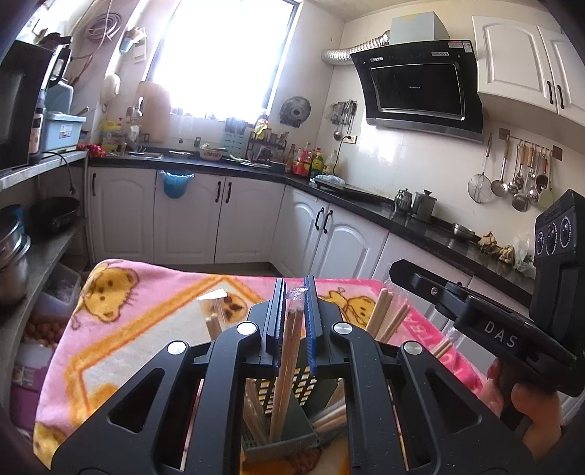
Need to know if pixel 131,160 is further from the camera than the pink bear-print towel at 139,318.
yes
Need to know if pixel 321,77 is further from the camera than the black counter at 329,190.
yes
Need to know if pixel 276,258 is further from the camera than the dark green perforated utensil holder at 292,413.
yes
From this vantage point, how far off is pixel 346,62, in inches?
62.4 in
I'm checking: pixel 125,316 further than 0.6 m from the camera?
no
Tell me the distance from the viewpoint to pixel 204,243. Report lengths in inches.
53.1 in
